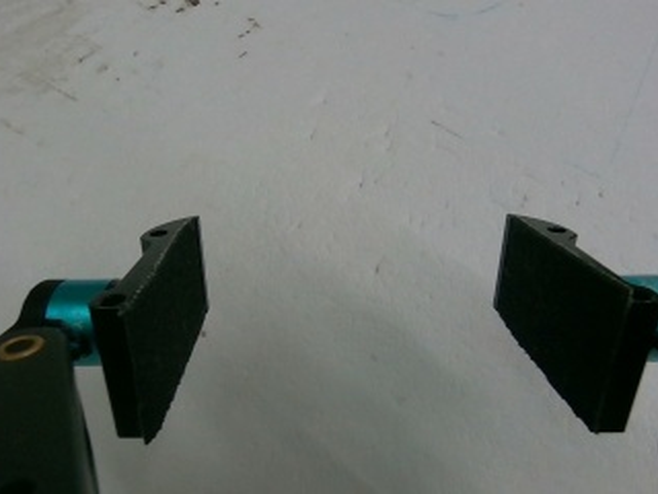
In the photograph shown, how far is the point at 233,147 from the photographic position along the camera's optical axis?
0.16m

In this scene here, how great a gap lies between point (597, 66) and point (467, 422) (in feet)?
0.57

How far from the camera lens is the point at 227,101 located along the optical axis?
173 mm

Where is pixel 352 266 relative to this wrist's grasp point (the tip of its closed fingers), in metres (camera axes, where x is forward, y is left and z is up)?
(0.030, -0.004, 0.000)

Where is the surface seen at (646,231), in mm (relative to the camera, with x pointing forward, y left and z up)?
(161, -111, 5)

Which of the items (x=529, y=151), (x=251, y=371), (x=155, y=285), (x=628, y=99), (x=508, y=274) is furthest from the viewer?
(x=628, y=99)

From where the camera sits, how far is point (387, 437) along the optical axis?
118mm

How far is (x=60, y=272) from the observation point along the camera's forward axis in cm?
13.2

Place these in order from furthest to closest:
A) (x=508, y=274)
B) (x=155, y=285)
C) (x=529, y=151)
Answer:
(x=529, y=151) → (x=508, y=274) → (x=155, y=285)

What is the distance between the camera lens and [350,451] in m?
0.12

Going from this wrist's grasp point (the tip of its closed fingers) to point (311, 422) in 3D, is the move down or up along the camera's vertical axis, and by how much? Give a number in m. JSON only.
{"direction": "down", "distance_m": 0.040}

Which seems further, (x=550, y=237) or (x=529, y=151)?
(x=529, y=151)

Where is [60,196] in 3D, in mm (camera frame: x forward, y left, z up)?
(145, 90, 17)

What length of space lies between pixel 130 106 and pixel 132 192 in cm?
4.2

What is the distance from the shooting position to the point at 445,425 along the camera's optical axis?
121mm

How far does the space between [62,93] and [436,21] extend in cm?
16.6

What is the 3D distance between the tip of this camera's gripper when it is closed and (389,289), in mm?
32

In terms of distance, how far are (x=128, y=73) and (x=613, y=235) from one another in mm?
192

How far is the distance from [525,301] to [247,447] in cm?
7.6

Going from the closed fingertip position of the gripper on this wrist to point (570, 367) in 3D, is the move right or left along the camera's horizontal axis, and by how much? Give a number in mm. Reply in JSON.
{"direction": "right", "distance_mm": 40}

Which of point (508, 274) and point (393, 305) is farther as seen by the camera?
point (393, 305)

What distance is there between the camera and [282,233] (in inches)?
5.76

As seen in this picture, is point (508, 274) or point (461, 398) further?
point (461, 398)

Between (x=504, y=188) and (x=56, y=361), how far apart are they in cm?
15.0

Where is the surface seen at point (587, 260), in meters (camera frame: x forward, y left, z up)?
(0.079, -0.044, -0.002)

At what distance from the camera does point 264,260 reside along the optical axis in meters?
0.14

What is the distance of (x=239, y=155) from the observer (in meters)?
0.16
